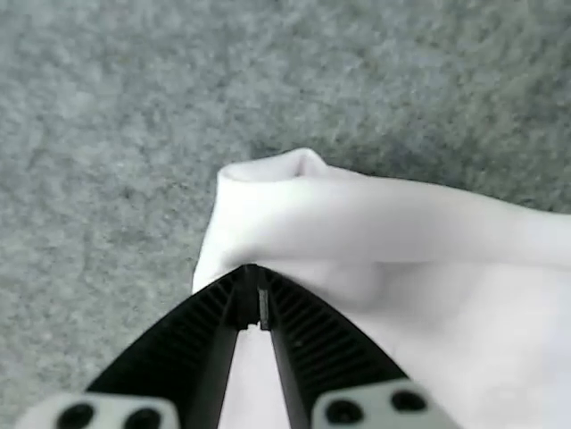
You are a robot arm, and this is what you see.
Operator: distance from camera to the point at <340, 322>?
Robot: About 3.9 in.
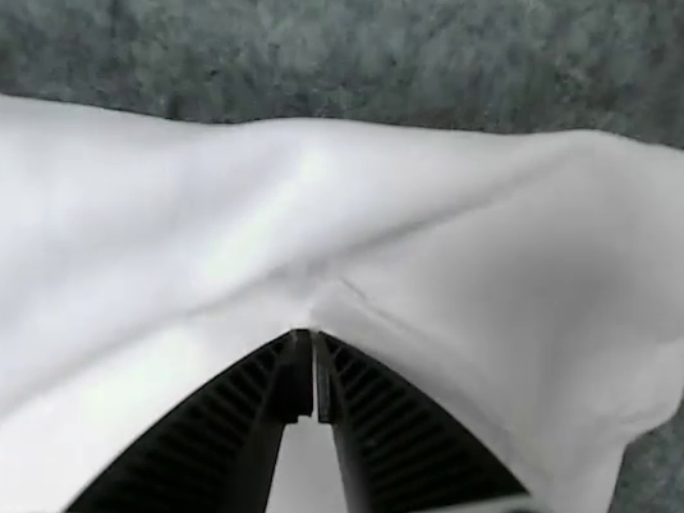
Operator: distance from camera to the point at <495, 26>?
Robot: About 4.5 in.
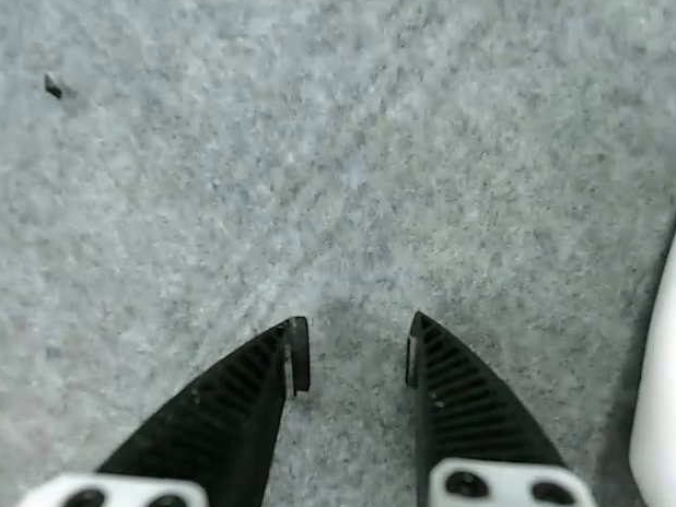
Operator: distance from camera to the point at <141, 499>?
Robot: About 2.8 in.
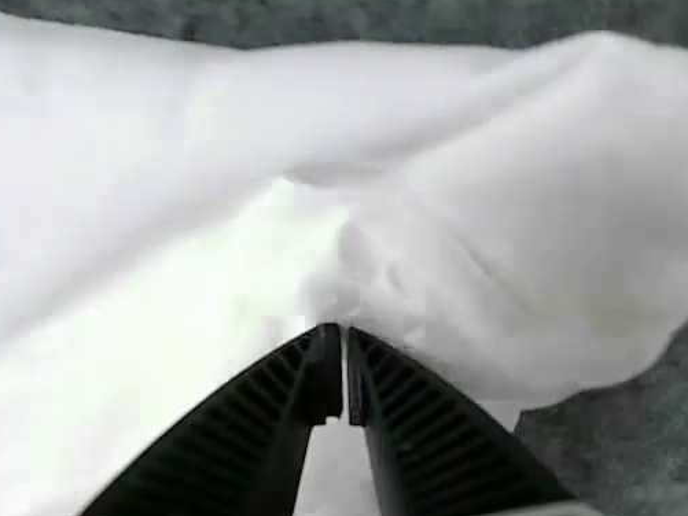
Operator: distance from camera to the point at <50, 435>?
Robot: About 6.2 in.
